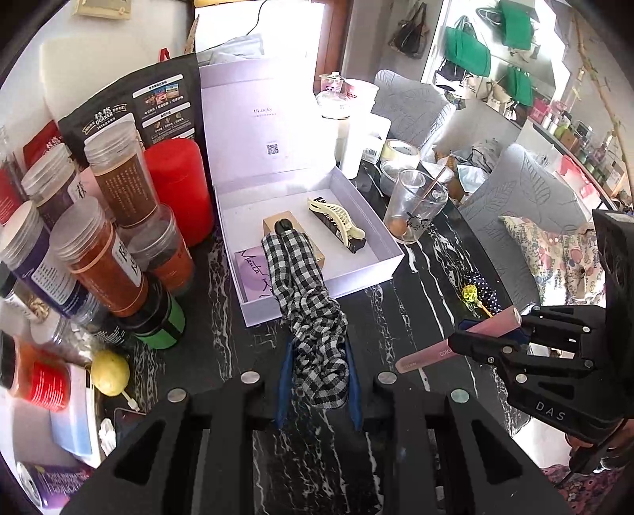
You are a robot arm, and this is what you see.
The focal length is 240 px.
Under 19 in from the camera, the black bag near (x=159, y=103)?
yes
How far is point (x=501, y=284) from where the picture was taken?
15.3 in
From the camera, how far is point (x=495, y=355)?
4.5 in
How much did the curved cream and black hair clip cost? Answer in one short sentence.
I can't tell its price from the photo.
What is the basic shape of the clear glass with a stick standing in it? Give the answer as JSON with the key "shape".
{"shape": "cylindrical"}
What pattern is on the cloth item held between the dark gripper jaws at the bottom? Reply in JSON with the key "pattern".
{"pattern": "black and white checks"}
